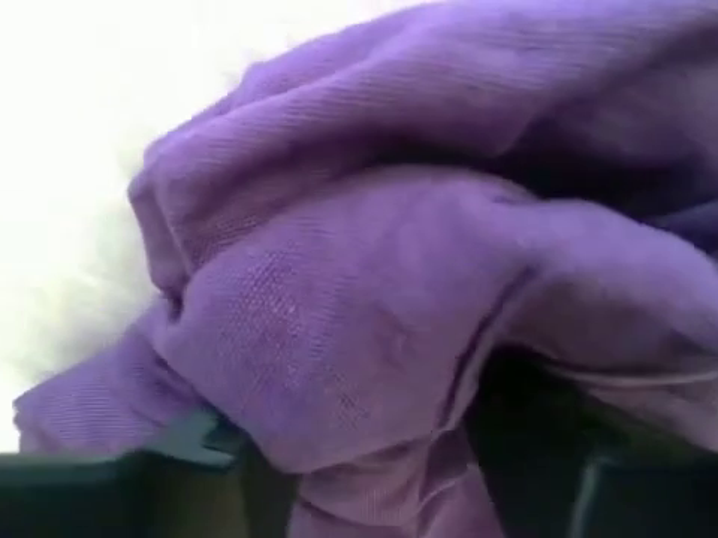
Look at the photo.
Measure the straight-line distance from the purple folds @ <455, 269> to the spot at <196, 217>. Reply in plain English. Estimated: 0.046m.
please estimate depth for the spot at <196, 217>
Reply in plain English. I'd say 0.085m.
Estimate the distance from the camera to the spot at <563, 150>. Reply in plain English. It's roughly 0.086m from the lens.
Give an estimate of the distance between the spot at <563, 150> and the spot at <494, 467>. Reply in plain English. Close to 0.058m.
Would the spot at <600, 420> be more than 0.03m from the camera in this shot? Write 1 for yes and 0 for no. 1
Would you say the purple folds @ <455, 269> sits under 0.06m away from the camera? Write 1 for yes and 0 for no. 0
